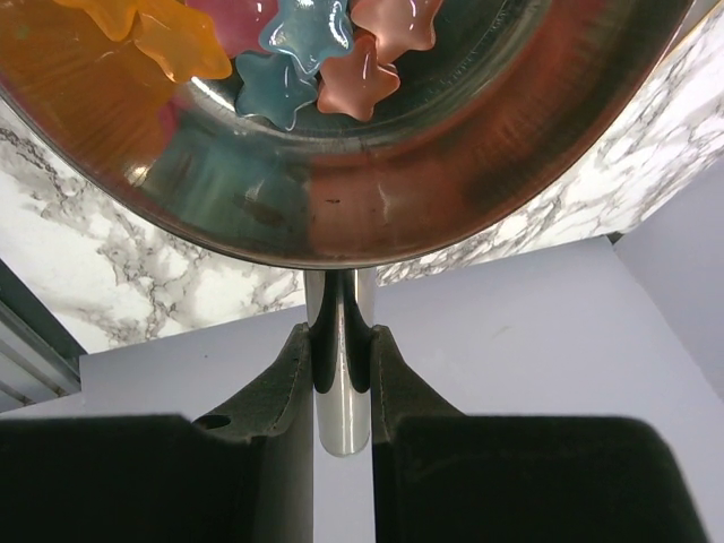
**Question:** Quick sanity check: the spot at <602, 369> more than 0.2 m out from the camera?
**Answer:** yep

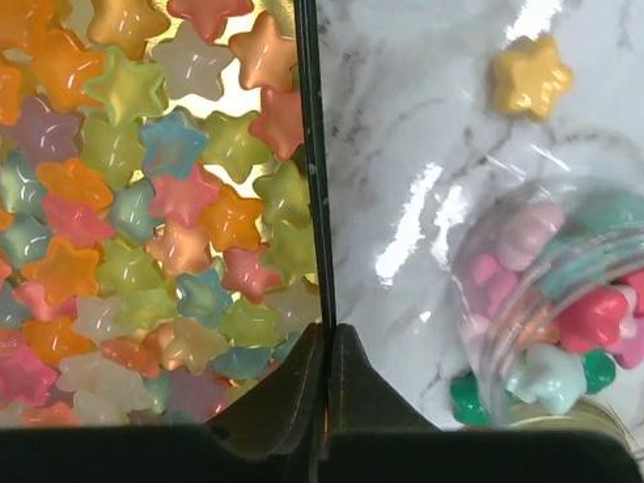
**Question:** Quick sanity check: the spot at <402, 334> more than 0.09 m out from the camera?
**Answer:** yep

